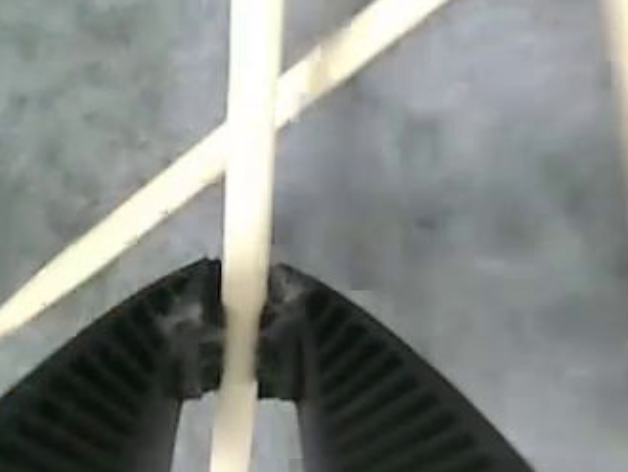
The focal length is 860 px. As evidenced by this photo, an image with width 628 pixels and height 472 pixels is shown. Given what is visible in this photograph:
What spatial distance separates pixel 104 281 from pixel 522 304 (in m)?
0.067

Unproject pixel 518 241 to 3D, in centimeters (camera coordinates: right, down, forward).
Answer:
(3.2, 0.1, 13.5)

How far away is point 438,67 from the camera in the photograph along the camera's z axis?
119 millimetres

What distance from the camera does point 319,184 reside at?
129 mm

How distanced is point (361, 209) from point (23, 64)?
0.053 m

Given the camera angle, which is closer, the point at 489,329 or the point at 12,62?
the point at 12,62

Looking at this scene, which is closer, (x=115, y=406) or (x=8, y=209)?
(x=115, y=406)

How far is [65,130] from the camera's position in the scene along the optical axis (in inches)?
4.87

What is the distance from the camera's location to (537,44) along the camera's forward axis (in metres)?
0.117

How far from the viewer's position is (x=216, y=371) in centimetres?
12.0

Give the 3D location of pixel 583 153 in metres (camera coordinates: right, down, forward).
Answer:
(0.039, -0.012, 0.126)

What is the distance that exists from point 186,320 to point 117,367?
1.2 centimetres

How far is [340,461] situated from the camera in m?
0.097

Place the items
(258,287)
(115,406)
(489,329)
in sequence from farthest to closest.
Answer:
1. (489,329)
2. (258,287)
3. (115,406)

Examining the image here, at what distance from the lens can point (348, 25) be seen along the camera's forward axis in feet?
0.377

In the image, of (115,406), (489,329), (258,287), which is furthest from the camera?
(489,329)

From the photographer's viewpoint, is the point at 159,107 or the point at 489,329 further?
the point at 489,329

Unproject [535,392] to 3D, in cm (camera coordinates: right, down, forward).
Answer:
(3.8, 2.7, 15.1)

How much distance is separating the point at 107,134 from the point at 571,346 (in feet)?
0.271

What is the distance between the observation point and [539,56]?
0.118m

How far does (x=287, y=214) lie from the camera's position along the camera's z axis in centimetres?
13.2

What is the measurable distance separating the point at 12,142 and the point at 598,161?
0.086 m
